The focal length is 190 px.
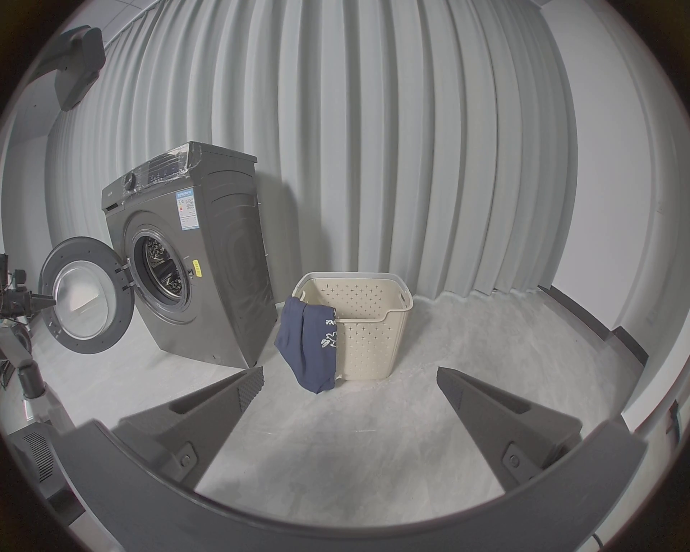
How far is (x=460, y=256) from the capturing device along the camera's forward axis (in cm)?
109.2

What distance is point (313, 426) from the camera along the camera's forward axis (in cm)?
50.8

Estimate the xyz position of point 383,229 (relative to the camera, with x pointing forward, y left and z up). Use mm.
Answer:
(971, -203, 241)

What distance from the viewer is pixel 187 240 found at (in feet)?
1.445

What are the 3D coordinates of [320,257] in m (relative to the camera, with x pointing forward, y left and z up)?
(1.087, 0.152, 0.100)

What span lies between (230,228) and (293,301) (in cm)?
34.0

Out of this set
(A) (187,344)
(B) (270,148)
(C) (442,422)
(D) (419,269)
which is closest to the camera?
(C) (442,422)

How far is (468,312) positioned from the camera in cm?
105.9

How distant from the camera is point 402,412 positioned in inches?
21.42

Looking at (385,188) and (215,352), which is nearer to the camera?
(215,352)

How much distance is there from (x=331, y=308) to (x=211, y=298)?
397mm

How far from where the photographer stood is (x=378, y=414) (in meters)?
0.546

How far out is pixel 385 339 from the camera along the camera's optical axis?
57.9 centimetres

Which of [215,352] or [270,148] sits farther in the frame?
[270,148]

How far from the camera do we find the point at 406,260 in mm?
1065

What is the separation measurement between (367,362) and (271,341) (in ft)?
1.652

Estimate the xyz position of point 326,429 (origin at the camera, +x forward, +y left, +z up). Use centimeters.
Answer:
(49.9, 6.2, -50.7)

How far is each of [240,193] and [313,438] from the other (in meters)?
0.889

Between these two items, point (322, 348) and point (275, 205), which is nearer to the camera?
point (322, 348)

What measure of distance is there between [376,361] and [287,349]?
309 mm

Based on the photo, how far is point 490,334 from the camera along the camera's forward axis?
86.1 cm

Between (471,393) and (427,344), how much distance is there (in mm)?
895

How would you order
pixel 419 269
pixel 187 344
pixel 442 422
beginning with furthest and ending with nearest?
pixel 419 269
pixel 187 344
pixel 442 422
